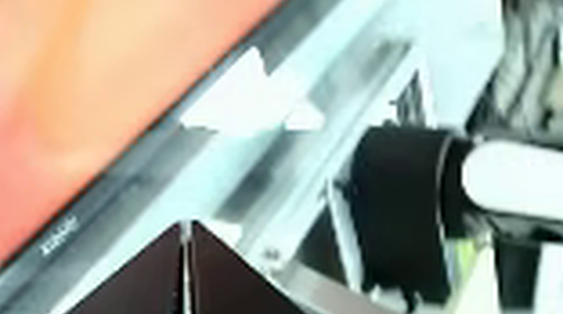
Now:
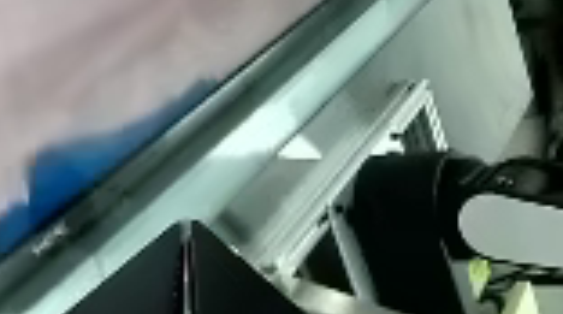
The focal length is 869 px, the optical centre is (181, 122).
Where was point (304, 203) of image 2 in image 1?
[305, 178]
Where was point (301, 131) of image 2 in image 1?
[305, 99]
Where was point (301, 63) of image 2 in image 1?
[310, 25]
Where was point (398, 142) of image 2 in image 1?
[394, 110]
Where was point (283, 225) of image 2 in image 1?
[283, 203]
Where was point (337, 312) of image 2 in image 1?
out of view
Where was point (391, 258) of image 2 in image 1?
[384, 235]
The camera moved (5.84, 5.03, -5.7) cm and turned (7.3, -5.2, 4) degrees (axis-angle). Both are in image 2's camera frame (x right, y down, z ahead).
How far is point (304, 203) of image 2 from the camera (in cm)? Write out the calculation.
In image 1: (305, 178)
Lens distortion: small
Without the rotation = (305, 178) rotated by (-7.3, 5.2, -4) degrees = (397, 281)
Shift in x = 397 - 304 = 93 px
Pixels from centre = 397 - 181 = 216 px
Depth = (focal length * move right - pixels from centre * move ahead) / shift = (869 * 5.84 - 216 * (-5.7)) / 93 = (5074.96 - (-1231.2)) / 93 = 6306.16 / 93 = 67.8 cm
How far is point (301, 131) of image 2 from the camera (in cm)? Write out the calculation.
In image 1: (305, 99)
Lens distortion: small
Without the rotation = (305, 99) rotated by (-7.3, 5.2, -4) degrees = (389, 199)
Shift in x = 389 - 301 = 88 px
Pixels from centre = 389 - 181 = 208 px
Depth = (focal length * move right - pixels from centre * move ahead) / shift = (869 * 5.84 - 208 * (-5.7)) / 88 = (5074.96 - (-1185.6)) / 88 = 6260.56 / 88 = 71.1 cm
